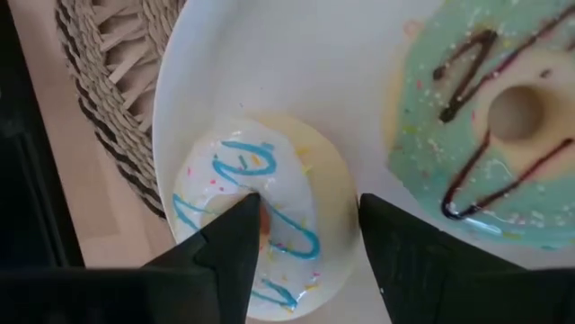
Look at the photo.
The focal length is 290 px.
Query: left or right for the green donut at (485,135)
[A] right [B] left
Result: A
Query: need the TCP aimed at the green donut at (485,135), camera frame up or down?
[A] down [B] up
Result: B
